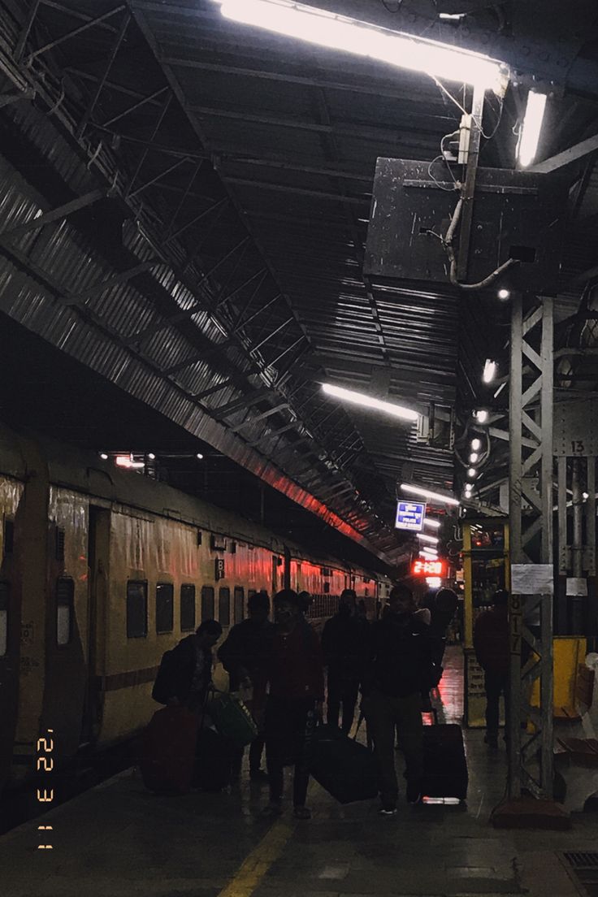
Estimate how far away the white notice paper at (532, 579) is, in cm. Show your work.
Edges: (510, 579), (553, 579)
Real size ≈ 34.9 cm
Size in the image = 553 − 510 = 43 px
Focal length ≈ 1260 px
Depth = focal length × real size / size in the image = 1260 × 34.9 / 43 = 1022.7 cm
